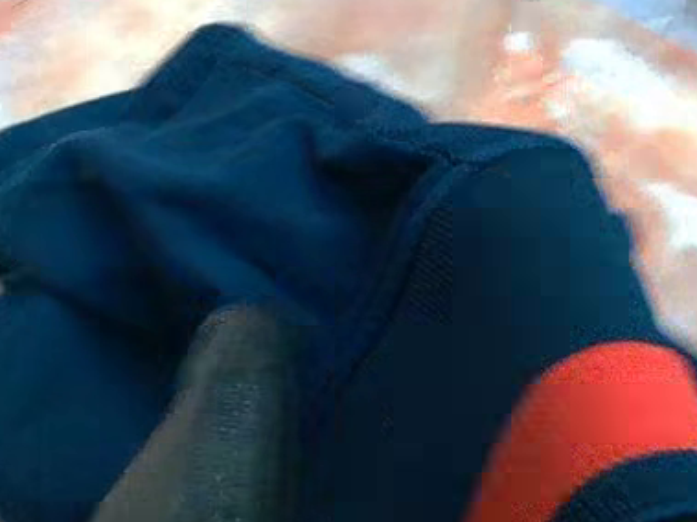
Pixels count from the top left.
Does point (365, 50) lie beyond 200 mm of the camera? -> yes
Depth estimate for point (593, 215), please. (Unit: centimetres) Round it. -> 11 cm
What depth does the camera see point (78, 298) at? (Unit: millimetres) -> 178 mm
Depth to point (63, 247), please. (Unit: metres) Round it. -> 0.18 m
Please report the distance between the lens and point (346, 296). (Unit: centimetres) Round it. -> 14 cm
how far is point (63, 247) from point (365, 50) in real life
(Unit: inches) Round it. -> 5 in
